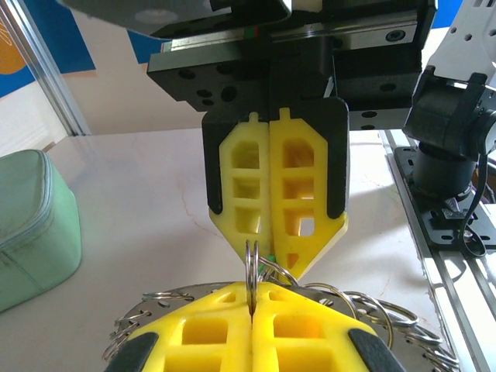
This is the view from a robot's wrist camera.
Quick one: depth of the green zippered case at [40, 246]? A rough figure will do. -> 334 mm
